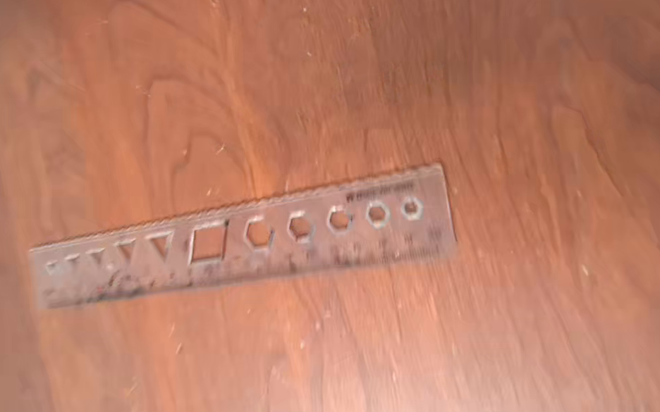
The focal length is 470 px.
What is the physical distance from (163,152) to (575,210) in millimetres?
168

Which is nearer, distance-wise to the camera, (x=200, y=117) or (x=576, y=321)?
(x=576, y=321)

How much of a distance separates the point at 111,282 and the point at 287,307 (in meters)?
0.092

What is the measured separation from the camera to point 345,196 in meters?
0.186

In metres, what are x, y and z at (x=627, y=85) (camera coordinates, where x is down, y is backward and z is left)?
(-0.036, -0.150, -0.096)

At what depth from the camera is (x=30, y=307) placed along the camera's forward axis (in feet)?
0.826

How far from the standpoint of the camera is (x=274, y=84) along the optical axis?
0.191 m

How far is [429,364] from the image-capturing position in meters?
0.182

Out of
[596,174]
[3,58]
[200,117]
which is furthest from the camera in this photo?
[3,58]

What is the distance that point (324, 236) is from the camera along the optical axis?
19.1cm

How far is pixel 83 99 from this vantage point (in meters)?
0.226

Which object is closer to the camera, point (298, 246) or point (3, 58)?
point (298, 246)

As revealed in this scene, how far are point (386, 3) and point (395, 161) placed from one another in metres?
0.055

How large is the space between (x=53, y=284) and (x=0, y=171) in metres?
0.063

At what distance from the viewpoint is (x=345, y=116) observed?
18.3 cm

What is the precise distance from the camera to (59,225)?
0.786ft

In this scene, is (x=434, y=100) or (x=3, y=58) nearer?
(x=434, y=100)

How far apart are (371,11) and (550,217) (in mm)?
94

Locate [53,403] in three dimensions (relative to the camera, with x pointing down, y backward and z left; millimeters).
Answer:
(95, -253, 143)

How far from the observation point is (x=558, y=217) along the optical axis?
0.528 feet

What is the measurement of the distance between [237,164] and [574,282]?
5.32 inches

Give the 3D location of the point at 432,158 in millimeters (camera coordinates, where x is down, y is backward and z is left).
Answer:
(-17, -173, -38)

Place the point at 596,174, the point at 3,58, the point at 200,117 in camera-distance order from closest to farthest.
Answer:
the point at 596,174
the point at 200,117
the point at 3,58
